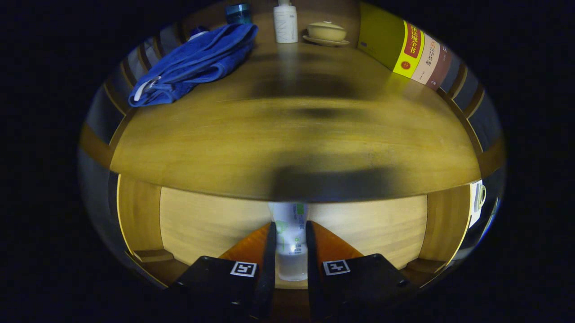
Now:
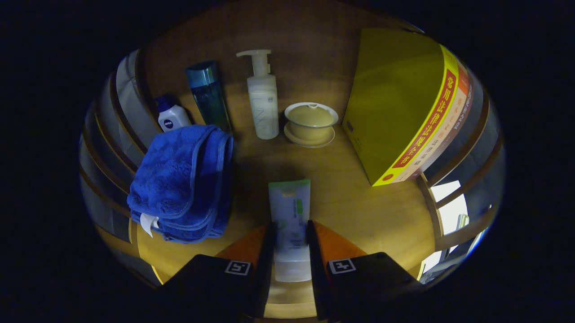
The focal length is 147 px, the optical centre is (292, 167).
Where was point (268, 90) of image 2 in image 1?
[290, 11]
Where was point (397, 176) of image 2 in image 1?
[415, 69]
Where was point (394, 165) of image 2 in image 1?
[404, 50]
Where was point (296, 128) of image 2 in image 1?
[312, 31]
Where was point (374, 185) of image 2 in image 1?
[394, 71]
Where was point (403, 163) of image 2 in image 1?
[413, 52]
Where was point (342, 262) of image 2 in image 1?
on the gripper
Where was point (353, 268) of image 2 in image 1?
on the gripper
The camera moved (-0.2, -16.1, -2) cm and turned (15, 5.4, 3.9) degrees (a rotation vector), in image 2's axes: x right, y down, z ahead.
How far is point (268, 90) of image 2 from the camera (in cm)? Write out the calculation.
Same point in image 1: (290, 11)
Lens distortion: too large to triangulate
Depth ≈ 19.1 cm
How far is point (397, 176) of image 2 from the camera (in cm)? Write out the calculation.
Same point in image 1: (415, 69)
Lens distortion: too large to triangulate
Depth ≈ 18.5 cm
